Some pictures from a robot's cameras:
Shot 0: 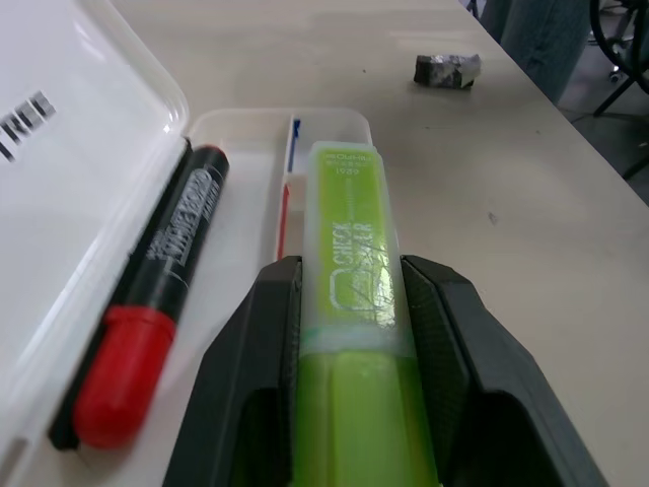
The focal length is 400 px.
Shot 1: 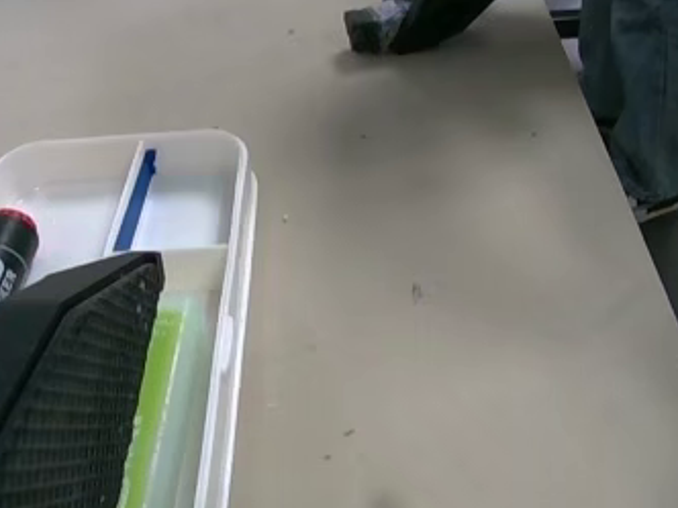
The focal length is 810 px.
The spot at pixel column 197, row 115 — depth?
I'd estimate 301 millimeters.
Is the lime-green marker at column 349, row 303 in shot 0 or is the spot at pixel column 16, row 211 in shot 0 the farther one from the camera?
It would be the spot at pixel column 16, row 211 in shot 0.
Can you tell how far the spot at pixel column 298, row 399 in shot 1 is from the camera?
Close to 207 millimeters.
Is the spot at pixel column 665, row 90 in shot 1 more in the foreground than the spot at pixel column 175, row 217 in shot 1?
no
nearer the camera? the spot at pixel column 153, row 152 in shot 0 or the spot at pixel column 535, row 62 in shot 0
The spot at pixel column 153, row 152 in shot 0, I think.
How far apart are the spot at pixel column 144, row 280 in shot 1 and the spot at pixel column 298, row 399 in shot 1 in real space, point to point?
Just about 113 millimeters.
